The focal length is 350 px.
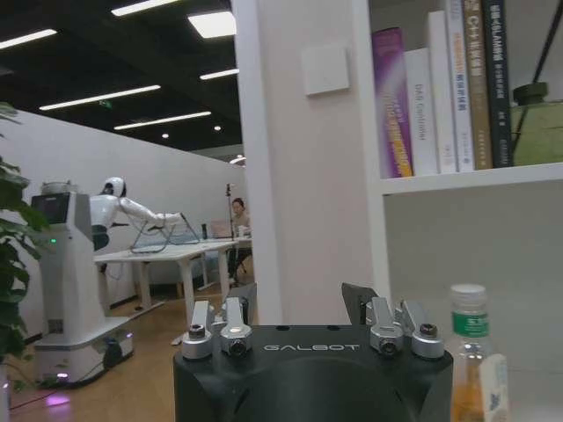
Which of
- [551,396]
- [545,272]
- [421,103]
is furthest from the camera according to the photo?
[545,272]

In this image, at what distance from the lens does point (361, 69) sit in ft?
1.345

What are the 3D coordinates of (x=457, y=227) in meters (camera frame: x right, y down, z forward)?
(0.315, 0.021, 0.609)

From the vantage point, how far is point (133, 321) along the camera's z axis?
11.328ft

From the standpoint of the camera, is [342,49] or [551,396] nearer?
[551,396]

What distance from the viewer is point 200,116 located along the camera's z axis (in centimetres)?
646.9

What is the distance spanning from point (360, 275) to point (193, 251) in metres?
2.514

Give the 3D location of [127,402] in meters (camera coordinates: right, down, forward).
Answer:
(-0.871, 1.076, 1.977)

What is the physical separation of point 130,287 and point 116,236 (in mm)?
713

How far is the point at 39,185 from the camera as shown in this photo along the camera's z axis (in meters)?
3.339

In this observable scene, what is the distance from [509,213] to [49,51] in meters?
6.704

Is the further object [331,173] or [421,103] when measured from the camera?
[331,173]

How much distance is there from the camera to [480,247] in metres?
0.601

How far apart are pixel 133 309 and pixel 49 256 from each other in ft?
6.009

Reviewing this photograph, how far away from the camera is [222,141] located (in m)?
6.453

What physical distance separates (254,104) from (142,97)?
6.754m

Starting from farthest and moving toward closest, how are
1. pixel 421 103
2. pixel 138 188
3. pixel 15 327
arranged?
pixel 138 188, pixel 15 327, pixel 421 103

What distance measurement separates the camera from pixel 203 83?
6175mm

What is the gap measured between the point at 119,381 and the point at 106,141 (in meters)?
2.982

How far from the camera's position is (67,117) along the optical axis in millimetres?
6781

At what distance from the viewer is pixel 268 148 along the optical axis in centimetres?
69.6

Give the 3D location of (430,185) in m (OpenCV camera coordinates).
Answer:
(0.174, -0.034, 0.397)

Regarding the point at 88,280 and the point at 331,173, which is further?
the point at 88,280
